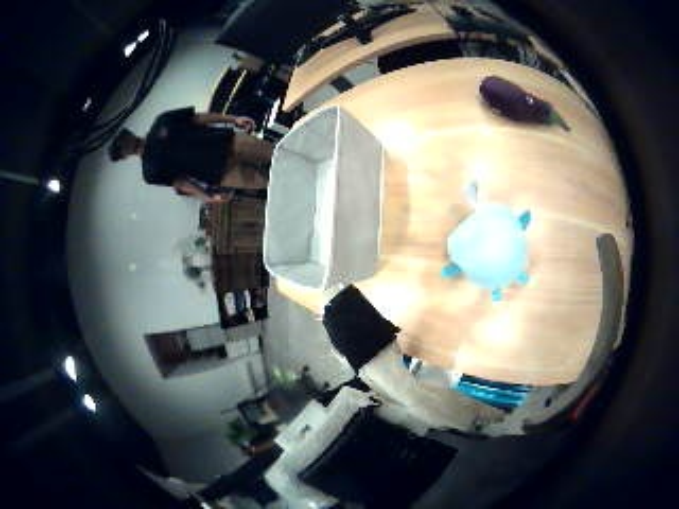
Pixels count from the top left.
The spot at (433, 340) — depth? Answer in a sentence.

The camera is 26.8 centimeters from the spot at (433, 340).

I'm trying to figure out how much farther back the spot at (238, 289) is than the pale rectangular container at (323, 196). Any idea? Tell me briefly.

By about 160.3 centimeters.

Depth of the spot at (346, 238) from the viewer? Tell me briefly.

Estimated at 26.2 centimeters.

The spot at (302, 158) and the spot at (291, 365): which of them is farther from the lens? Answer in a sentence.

The spot at (291, 365) is more distant.

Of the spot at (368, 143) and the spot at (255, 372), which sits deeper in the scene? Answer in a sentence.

I'd go with the spot at (255, 372).

